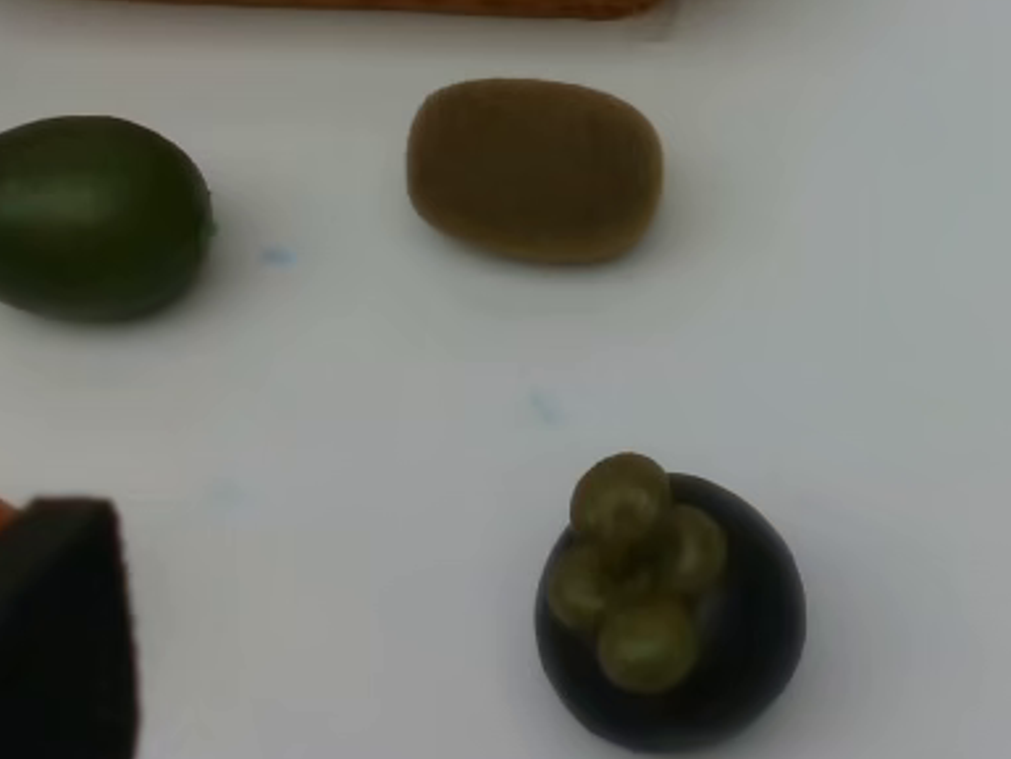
The estimated width of the kiwi is 75 mm.
Between the kiwi at x=534, y=172 and the mangosteen at x=673, y=605, the distance is 148 mm.
Seen from the camera, the kiwi lies at a depth of 456 mm.
